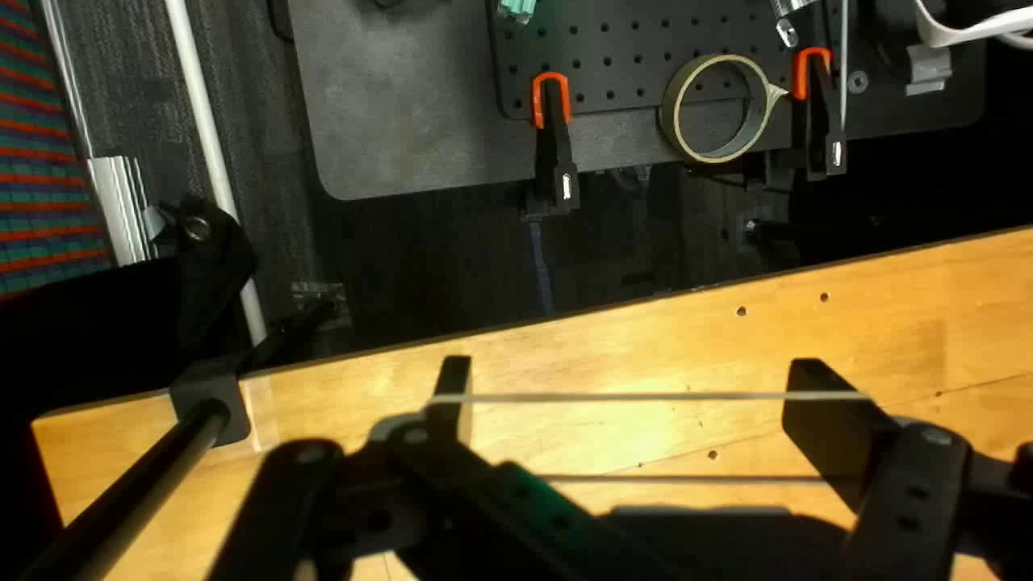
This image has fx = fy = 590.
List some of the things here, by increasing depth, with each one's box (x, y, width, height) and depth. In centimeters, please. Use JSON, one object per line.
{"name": "black clamp", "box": [526, 72, 54, 146], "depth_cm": 45.9}
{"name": "black perforated metal plate", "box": [489, 0, 301, 119], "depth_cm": 48.8}
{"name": "tape roll", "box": [659, 54, 129, 110], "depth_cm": 50.5}
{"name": "black clamp", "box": [792, 47, 55, 135], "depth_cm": 52.2}
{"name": "metal bracket", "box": [905, 44, 48, 53], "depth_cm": 52.2}

